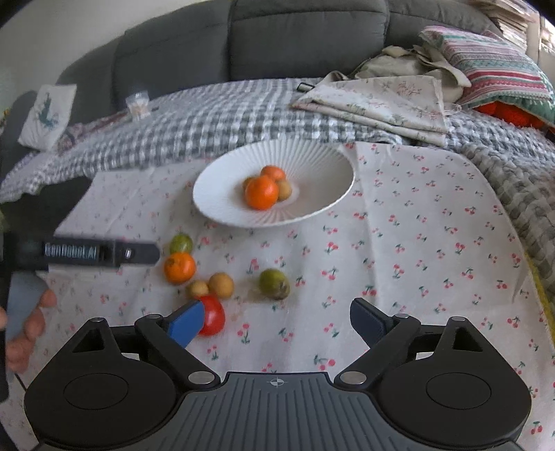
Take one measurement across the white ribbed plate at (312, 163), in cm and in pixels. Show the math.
Real span ≈ 20.9 cm
Edges: (192, 192), (354, 174)
Span in pixels = √((354 - 192)² + (192 - 174)²) = 163 px
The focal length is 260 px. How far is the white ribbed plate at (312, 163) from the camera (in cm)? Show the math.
Depth = focal length · real span / span in pixels = 260 · 20.9 / 163 = 33.3 cm
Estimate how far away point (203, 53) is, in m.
0.78
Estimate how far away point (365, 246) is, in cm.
27.3
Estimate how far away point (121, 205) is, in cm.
41.2
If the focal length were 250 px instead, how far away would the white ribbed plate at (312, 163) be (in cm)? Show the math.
Depth = focal length · real span / span in pixels = 250 · 20.9 / 163 = 32.1 cm
